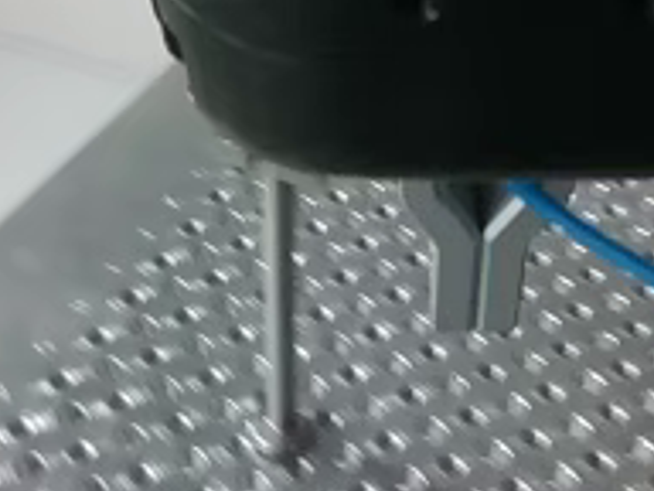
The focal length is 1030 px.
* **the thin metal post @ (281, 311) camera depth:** 27.4cm.
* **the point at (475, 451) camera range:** 30.8cm.
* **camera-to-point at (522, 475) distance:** 30.2cm.
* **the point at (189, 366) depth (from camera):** 33.0cm.
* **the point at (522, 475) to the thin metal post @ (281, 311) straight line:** 9.0cm.
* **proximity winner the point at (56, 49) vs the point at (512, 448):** The point at (512, 448).
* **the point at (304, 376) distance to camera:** 32.9cm.
